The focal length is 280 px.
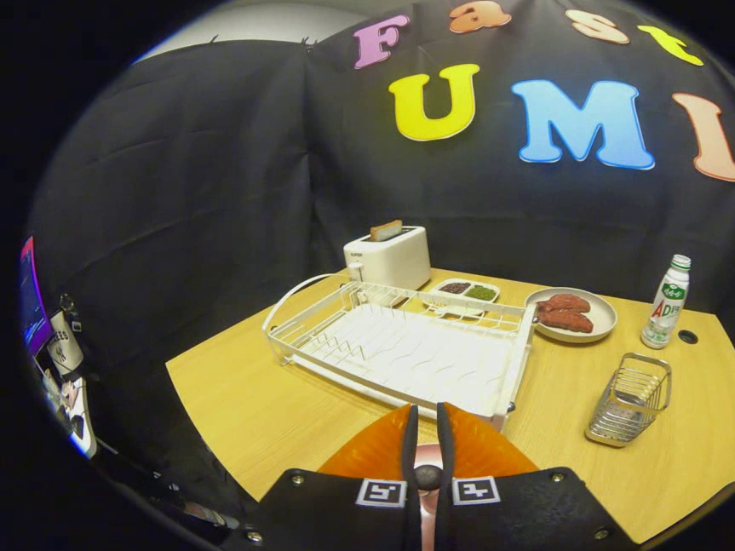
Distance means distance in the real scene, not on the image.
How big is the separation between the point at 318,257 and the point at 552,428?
1.029 m

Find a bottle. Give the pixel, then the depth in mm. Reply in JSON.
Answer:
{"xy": [667, 303], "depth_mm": 254}

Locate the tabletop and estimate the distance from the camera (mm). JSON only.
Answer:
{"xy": [269, 404], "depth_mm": 379}

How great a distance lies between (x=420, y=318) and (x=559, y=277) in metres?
0.404

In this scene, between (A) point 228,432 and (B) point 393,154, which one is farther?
(B) point 393,154

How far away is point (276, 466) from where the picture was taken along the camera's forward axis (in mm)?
254

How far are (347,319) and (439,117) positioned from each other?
680mm

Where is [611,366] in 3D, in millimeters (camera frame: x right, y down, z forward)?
(380, 164, 293)

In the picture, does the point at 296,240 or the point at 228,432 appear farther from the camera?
the point at 296,240

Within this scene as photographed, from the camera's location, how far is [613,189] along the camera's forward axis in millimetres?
430

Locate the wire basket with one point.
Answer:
(630, 399)

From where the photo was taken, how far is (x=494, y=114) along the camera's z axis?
0.566 metres

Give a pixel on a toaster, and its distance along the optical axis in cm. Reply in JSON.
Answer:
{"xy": [388, 257], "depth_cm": 58.2}

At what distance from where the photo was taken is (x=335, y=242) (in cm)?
107.4

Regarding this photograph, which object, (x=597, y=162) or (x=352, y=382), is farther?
(x=597, y=162)

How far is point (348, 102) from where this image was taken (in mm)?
840

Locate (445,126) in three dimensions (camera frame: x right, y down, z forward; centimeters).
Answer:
(19.2, -49.3, 66.7)

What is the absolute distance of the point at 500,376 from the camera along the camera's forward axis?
1.088ft

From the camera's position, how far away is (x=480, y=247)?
734 mm

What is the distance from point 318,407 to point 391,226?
0.485m

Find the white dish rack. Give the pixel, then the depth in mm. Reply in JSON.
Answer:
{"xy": [397, 348], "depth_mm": 462}

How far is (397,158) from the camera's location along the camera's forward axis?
0.808 metres
